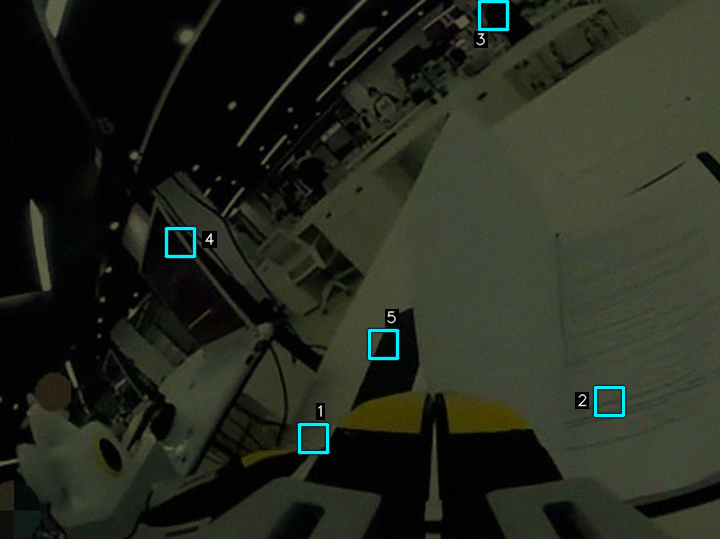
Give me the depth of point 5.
Roughly 530 mm.
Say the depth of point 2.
About 191 mm.
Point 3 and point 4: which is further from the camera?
Point 3 lies farther out.
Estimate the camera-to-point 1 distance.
Point 1 sits about 481 mm away.
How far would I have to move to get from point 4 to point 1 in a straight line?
About 329 mm apart.
